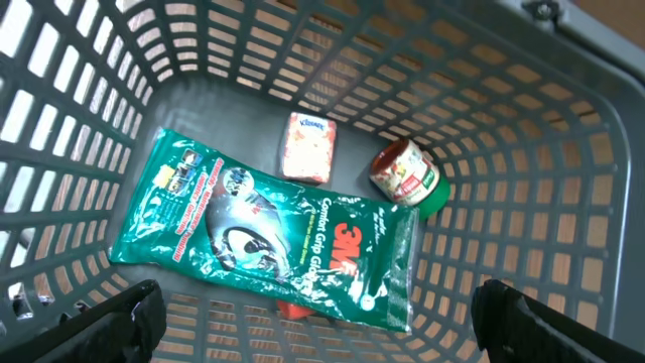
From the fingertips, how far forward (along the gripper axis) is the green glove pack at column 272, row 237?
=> About 20.4 cm
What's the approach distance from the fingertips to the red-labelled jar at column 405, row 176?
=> About 26.3 cm
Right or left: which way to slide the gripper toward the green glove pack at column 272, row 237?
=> Left
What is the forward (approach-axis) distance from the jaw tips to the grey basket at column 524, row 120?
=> About 22.6 cm
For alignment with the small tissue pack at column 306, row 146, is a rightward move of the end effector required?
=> No
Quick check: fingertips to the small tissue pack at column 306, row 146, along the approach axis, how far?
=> About 27.8 cm
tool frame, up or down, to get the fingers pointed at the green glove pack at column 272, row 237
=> Down
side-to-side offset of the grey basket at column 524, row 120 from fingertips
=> Right 18.7 cm
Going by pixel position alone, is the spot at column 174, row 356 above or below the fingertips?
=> Below
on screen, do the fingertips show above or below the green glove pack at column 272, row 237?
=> Below
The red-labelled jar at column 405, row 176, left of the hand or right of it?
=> Right
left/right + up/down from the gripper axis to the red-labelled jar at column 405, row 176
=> Right 9.3 cm, down 8.5 cm
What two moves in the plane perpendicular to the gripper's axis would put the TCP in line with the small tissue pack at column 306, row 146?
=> Left 1.8 cm, down 5.5 cm
